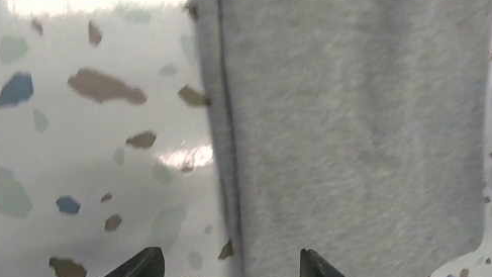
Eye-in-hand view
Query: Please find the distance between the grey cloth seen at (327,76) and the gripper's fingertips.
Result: 11 cm.
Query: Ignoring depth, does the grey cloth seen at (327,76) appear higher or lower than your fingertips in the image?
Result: Higher.
